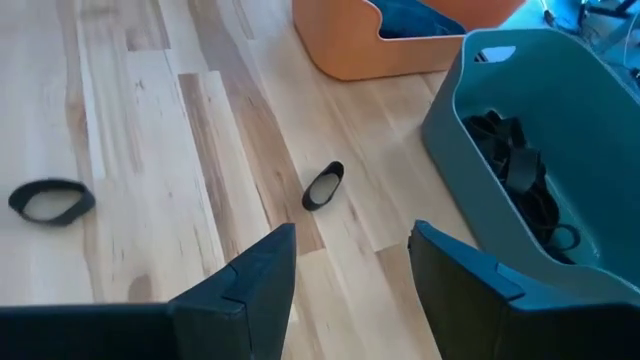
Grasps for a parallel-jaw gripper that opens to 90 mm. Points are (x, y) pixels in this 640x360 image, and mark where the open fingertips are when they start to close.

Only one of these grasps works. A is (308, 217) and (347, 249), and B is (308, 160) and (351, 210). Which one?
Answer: B

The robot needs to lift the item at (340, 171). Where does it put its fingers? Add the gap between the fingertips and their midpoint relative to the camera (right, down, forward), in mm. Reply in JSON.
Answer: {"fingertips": [[305, 174], [342, 202]], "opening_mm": 47, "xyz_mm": [-2, 8, 323]}

